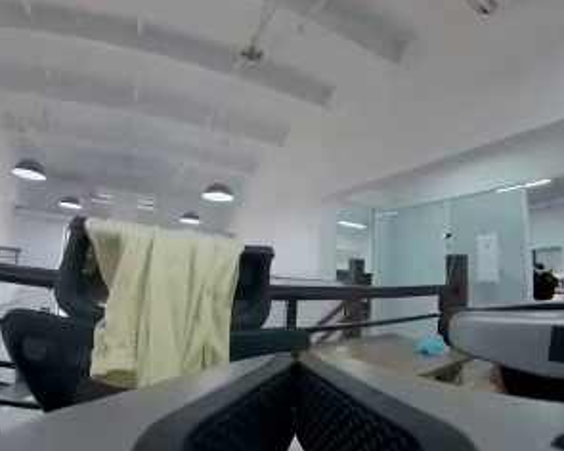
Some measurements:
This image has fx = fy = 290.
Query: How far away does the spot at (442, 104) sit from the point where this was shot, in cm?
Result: 243.6 cm
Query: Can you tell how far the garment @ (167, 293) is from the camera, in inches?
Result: 10.9 in
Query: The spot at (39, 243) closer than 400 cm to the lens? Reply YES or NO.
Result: NO
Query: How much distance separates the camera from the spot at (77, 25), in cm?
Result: 236.1 cm
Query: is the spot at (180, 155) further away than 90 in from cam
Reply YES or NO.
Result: YES
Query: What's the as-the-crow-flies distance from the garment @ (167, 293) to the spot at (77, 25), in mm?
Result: 3722 mm
